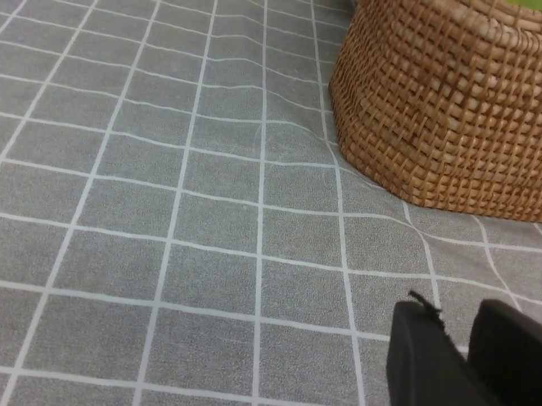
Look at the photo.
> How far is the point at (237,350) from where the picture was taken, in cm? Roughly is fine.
23
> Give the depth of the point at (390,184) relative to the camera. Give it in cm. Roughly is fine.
33
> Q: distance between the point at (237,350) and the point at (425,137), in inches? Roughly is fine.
7
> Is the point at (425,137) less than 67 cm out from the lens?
yes
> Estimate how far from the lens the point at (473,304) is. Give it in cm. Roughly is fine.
28
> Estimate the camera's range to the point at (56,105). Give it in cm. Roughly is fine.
31
